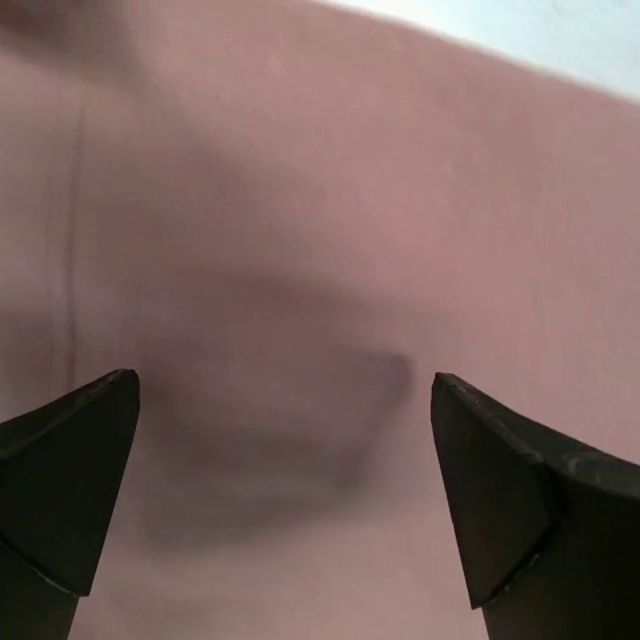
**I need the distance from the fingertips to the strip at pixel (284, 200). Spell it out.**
Five centimetres.

